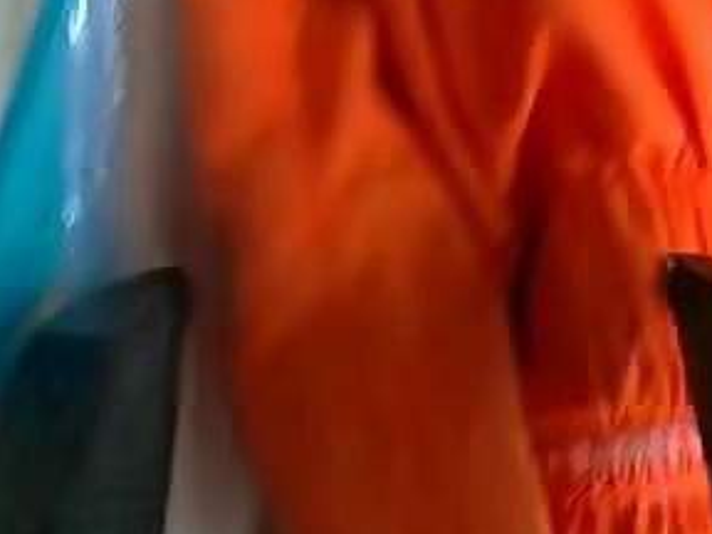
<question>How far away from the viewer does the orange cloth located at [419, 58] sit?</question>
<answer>around 0.102 m</answer>
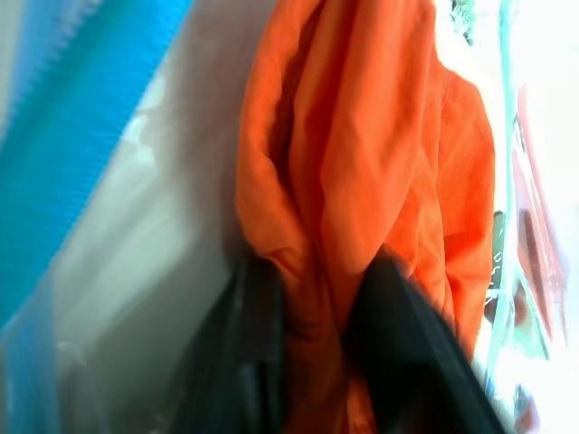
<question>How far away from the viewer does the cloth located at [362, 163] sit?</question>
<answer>around 0.072 m</answer>
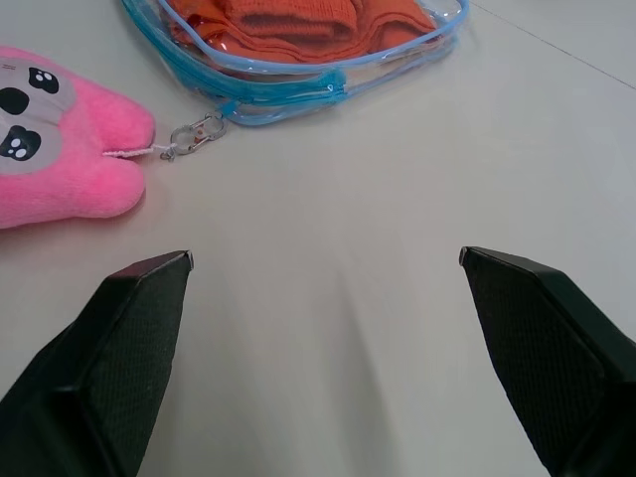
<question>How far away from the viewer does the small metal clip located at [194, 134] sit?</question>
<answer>around 0.201 m</answer>
